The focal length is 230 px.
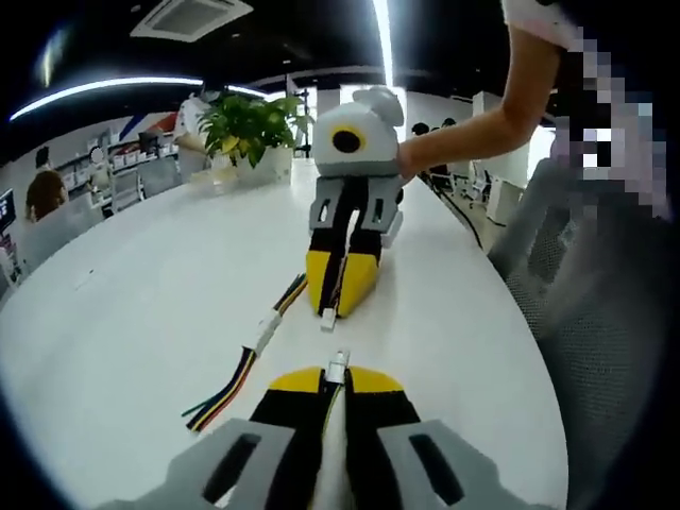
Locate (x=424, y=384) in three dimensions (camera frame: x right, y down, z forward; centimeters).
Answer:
(5.3, 7.2, 11.5)

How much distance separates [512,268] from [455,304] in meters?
0.13

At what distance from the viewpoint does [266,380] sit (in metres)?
0.12

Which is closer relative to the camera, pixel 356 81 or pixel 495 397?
pixel 495 397

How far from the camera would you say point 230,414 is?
3.69 inches

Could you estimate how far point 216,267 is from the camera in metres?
0.23

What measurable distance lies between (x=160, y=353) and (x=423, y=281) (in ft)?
0.79

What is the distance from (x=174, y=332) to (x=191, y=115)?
158.7cm

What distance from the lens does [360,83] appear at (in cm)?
445.1

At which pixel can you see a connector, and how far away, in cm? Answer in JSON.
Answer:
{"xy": [337, 368], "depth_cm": 12.1}

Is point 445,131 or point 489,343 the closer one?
point 489,343

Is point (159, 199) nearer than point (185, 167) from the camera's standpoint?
Yes

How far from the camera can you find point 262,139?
570mm

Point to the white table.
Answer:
(138, 319)

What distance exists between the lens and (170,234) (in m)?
0.32

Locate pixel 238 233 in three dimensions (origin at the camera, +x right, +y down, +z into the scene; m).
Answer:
(-0.148, -0.047, 0.311)

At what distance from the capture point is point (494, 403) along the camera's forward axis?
9.3 centimetres

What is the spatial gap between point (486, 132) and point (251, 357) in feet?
1.21

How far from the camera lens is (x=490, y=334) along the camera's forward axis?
0.474 feet
